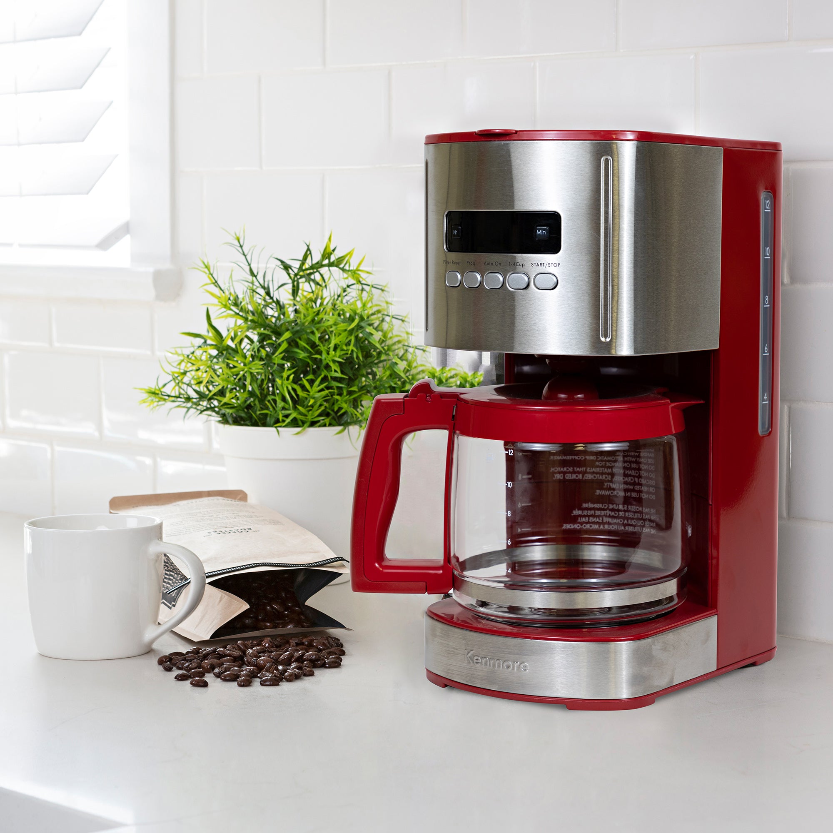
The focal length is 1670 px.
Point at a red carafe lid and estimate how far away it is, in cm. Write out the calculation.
Position in the image: (564, 410)
Endpoints: (410, 395), (699, 402)
Size in the image = √((699 - 410)² + (402 - 395)²) = 289 px
Real size ≈ 17.6 cm
Distance = focal length · real size / size in the image = 1670 · 17.6 / 289 = 101.7 cm
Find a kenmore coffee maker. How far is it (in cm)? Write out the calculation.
Position in the image: (593, 413)
Endpoints: (572, 704), (614, 134)
Size in the image = √((614 - 572)² + (704 - 134)²) = 572 px
Real size ≈ 35.2 cm
Distance = focal length · real size / size in the image = 1670 · 35.2 / 572 = 102.8 cm
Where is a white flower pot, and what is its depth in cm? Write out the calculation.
Position in the image: (297, 475)
Endpoints: (219, 426), (350, 506)
Size in the image = √((350 - 219)² + (506 - 426)²) = 153 px
Real size ≈ 11.8 cm
Distance = focal length · real size / size in the image = 1670 · 11.8 / 153 = 128.8 cm
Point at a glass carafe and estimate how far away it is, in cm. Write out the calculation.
Position in the image: (538, 500)
Endpoints: (355, 490), (685, 507)
Size in the image = √((685 - 355)² + (507 - 490)²) = 330 px
Real size ≈ 20.7 cm
Distance = focal length · real size / size in the image = 1670 · 20.7 / 330 = 104.8 cm
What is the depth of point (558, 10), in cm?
125.9
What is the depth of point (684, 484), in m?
1.059
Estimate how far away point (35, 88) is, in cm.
162.2
